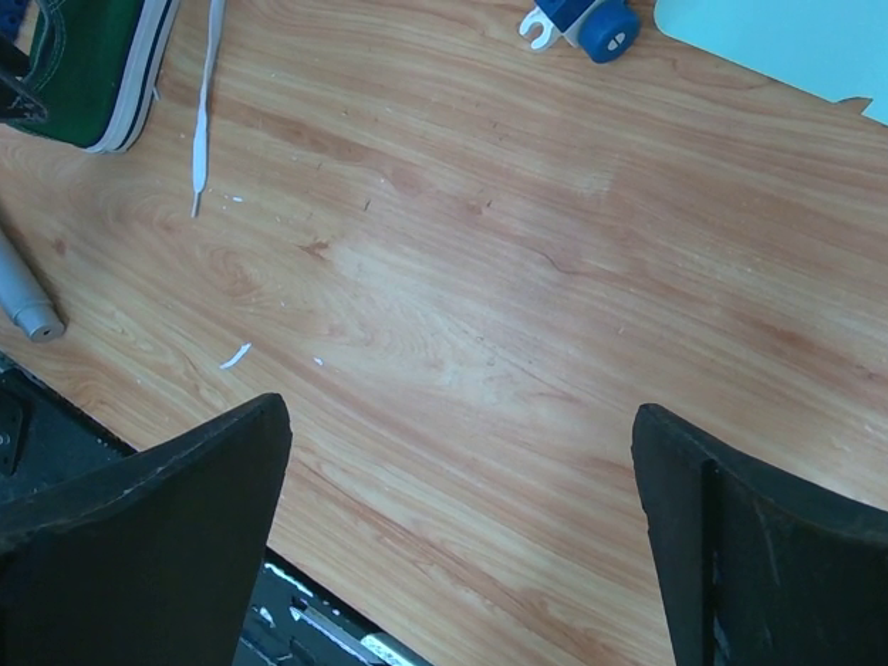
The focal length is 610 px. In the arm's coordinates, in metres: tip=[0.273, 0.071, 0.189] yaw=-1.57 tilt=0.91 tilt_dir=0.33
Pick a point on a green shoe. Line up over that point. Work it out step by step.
Green shoe: at (97, 50)
Where the gripper would land: (606, 362)
Error right in the picture ≈ -0.331 m
Error up in the picture ≈ 0.203 m
Picture right, in the arm's axes = (cos(yaw), sin(yaw)) = (cos(-1.57), sin(-1.57)) = (0.001, -1.000)
Picture up, in the arm's axes = (-sin(yaw), cos(yaw)) = (1.000, 0.001)
Move = error right × picture right + error up × picture up = -0.331 × (0.001, -1.000) + 0.203 × (1.000, 0.001) = (0.203, 0.331) m
Goal = tip + move = (0.273, 0.071) + (0.203, 0.331) = (0.476, 0.402) m
Length of the move = √(0.203² + 0.331²) = 0.388 m
Lined up already (within 0.02 m)? 0.388 ≥ 0.02, so no
